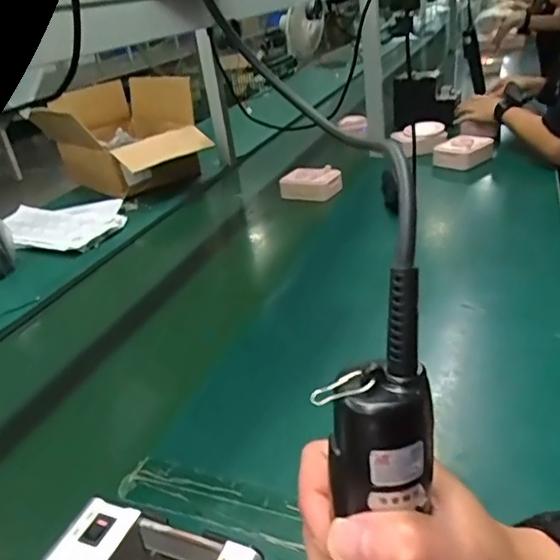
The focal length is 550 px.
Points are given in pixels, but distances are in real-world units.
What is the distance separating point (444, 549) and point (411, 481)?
26 millimetres

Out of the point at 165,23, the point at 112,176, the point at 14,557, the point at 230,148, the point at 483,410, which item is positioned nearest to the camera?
the point at 165,23

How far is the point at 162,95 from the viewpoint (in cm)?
155.7

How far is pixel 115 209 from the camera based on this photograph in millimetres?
1275

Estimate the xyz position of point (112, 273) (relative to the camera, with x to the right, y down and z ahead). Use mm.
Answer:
(-279, -11, 919)

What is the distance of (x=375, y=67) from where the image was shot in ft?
4.452

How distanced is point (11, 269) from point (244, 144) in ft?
2.357

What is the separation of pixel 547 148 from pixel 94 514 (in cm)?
119.8

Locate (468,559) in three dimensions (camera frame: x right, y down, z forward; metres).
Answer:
(0.072, 0.107, 0.211)

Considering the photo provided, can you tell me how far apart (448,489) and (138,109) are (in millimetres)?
1672

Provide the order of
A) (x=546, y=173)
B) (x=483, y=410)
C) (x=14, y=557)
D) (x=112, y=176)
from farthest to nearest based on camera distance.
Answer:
(x=112, y=176) > (x=546, y=173) > (x=14, y=557) > (x=483, y=410)

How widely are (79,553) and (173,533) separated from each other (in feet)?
0.181

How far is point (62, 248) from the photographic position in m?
1.127

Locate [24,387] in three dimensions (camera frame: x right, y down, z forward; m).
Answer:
(-0.404, 0.170, 0.870)

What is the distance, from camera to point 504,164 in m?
1.338

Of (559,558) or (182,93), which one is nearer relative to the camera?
(559,558)

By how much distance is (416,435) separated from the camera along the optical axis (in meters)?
0.207

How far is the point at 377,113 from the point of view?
1.434 meters

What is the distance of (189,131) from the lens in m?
1.426

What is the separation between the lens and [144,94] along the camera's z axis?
163.9 centimetres

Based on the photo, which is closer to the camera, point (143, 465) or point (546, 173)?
point (143, 465)

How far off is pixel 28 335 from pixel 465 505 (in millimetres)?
784
